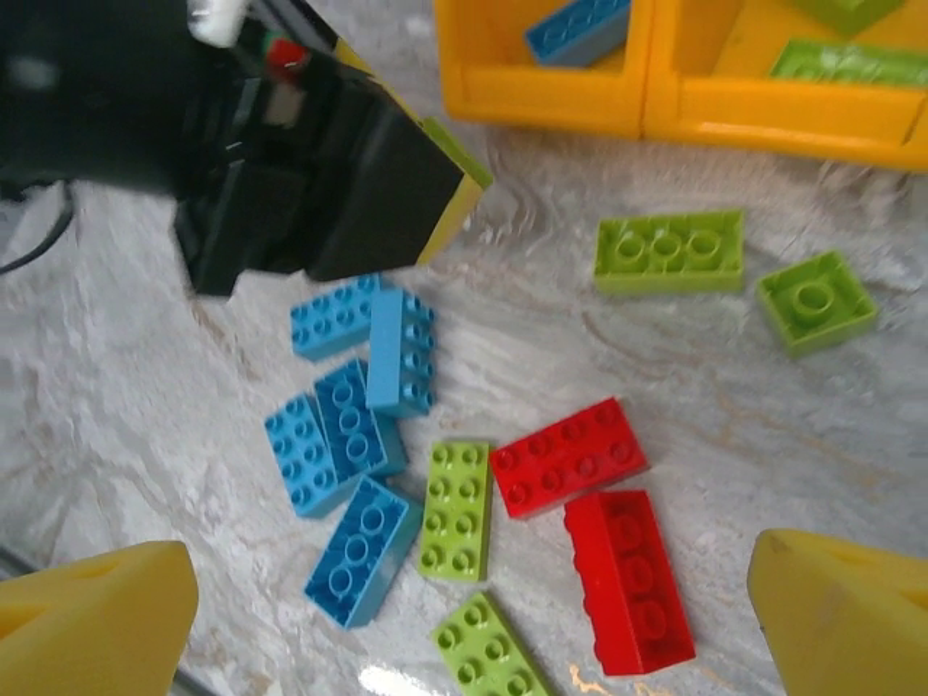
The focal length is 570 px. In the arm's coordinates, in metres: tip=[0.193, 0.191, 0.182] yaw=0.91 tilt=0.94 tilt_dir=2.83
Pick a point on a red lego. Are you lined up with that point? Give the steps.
Red lego: pixel (632, 605)
Going straight down, the gripper lands at: (633, 579)
Error right in the image ~ -0.001 m
Error up in the image ~ -0.008 m
Image right, in the arm's axes = (cos(yaw), sin(yaw)) = (cos(0.91), sin(0.91)) = (0.614, 0.790)
Image up, in the arm's axes = (-sin(yaw), cos(yaw)) = (-0.790, 0.614)
Move = error right * image right + error up * image up = -0.001 * (0.614, 0.790) + (-0.008) * (-0.790, 0.614) = (0.006, -0.006) m
Goal = tip + move = (0.193, 0.191) + (0.006, -0.006) = (0.199, 0.185) m
Distance to move = sqrt(0.006**2 + (-0.006)**2) = 0.008 m
Lined up (within 0.02 m)? 0.008 < 0.02, so yes
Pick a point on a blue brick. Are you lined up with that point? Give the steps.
Blue brick: pixel (358, 564)
Going straight down, the gripper lands at: (633, 579)
Error right in the image ~ -0.130 m
Error up in the image ~ 0.011 m
Image right, in the arm's axes = (cos(yaw), sin(yaw)) = (cos(0.91), sin(0.91)) = (0.614, 0.790)
Image up, in the arm's axes = (-sin(yaw), cos(yaw)) = (-0.790, 0.614)
Move = error right * image right + error up * image up = -0.130 * (0.614, 0.790) + 0.011 * (-0.790, 0.614) = (-0.089, -0.096) m
Goal = tip + move = (0.193, 0.191) + (-0.089, -0.096) = (0.104, 0.095) m
Distance to move = sqrt((-0.089)**2 + (-0.096)**2) = 0.131 m
Lined up (within 0.02 m)? 0.131 >= 0.02, so no
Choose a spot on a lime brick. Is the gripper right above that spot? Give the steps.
Lime brick: pixel (456, 522)
Going straight down, the gripper lands at: (633, 579)
Error right in the image ~ -0.081 m
Error up in the image ~ 0.028 m
Image right, in the arm's axes = (cos(yaw), sin(yaw)) = (cos(0.91), sin(0.91)) = (0.614, 0.790)
Image up, in the arm's axes = (-sin(yaw), cos(yaw)) = (-0.790, 0.614)
Move = error right * image right + error up * image up = -0.081 * (0.614, 0.790) + 0.028 * (-0.790, 0.614) = (-0.072, -0.047) m
Goal = tip + move = (0.193, 0.191) + (-0.072, -0.047) = (0.121, 0.144) m
Distance to move = sqrt((-0.072)**2 + (-0.047)**2) = 0.086 m
Lined up (within 0.02 m)? 0.086 >= 0.02, so no
